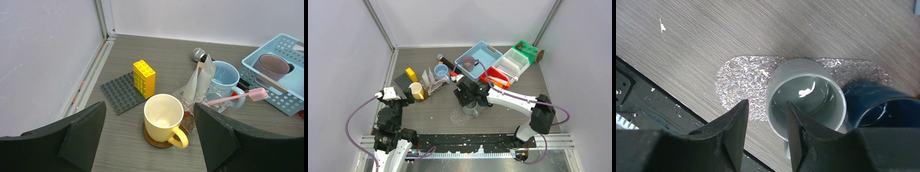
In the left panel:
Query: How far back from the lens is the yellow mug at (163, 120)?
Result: It's about 39.6 cm away.
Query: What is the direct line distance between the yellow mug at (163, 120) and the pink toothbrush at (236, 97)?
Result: ~17.8 cm
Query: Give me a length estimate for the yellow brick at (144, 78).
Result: That's around 10.9 cm.
